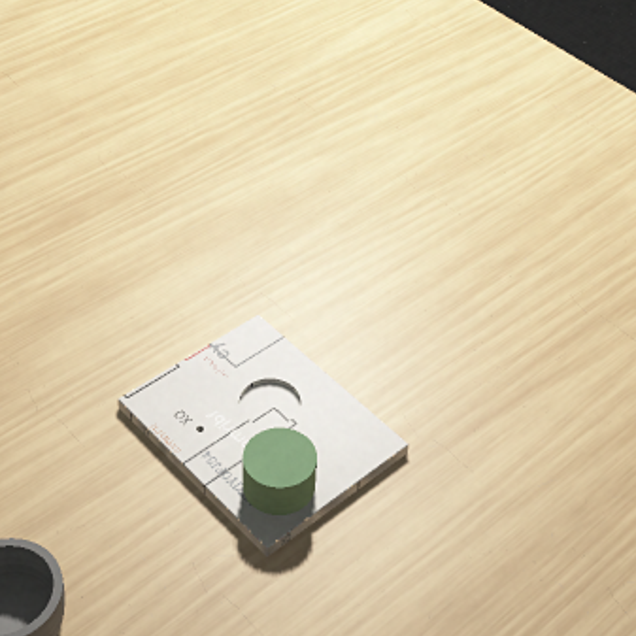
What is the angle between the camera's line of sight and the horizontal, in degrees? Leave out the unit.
46

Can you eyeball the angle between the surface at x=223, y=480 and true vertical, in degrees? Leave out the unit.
90

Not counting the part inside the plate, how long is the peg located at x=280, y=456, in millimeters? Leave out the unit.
26

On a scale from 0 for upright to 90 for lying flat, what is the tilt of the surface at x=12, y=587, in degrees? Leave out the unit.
88

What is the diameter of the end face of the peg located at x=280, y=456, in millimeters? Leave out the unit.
40

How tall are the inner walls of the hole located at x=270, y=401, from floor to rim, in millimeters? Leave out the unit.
4

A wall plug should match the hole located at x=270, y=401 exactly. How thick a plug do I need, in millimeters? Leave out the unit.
37

